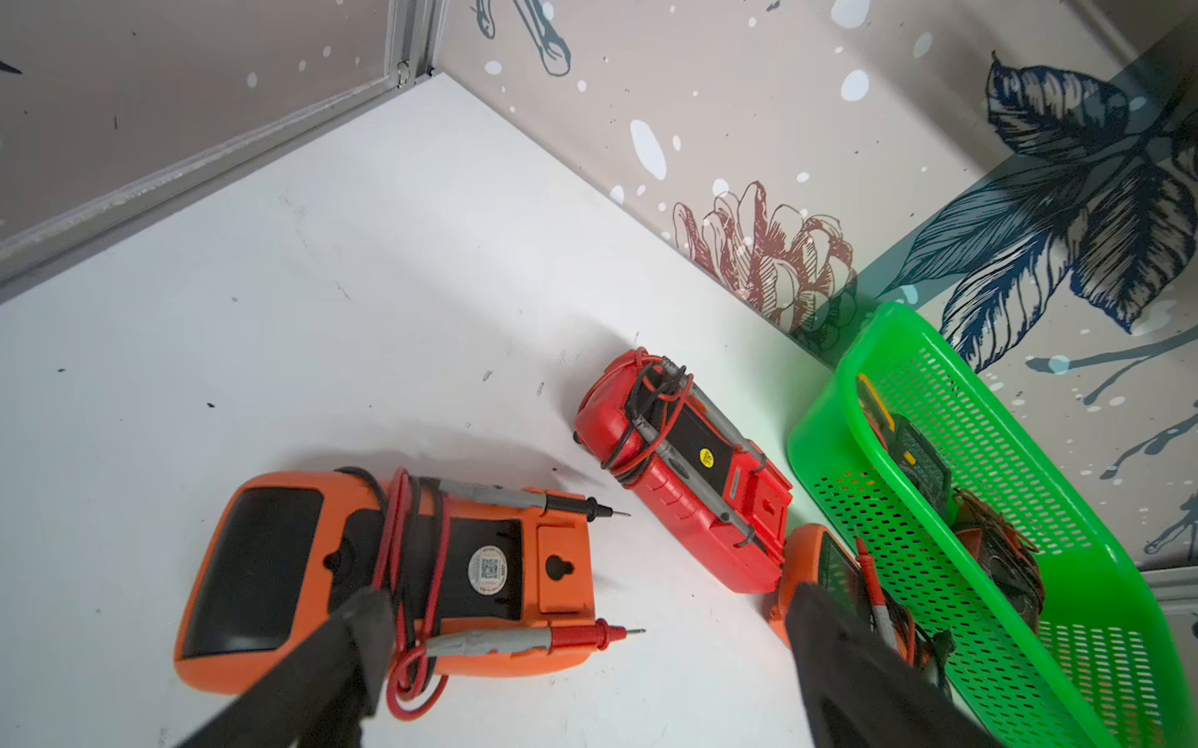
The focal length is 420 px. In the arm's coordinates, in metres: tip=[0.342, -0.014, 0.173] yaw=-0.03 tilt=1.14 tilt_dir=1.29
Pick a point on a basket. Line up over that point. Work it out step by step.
Basket: pixel (1075, 705)
Going straight down, the gripper lands at: (468, 637)
Error right in the image ≈ 0.389 m
Error up in the image ≈ -0.028 m
Image right, in the arm's axes = (cos(yaw), sin(yaw)) = (cos(-0.03), sin(-0.03)) = (1.000, -0.030)
Image up, in the arm's axes = (-sin(yaw), cos(yaw)) = (0.030, 1.000)
Move = error right × image right + error up × image up = 0.389 × (1.000, -0.030) + (-0.028) × (0.030, 1.000) = (0.388, -0.040) m
New position = tip + move = (0.342, -0.014) + (0.388, -0.040) = (0.730, -0.054) m
Length of the move = √(0.388² + (-0.040)²) = 0.390 m
Already lined up (within 0.02 m)? 0.390 ≥ 0.02, so no
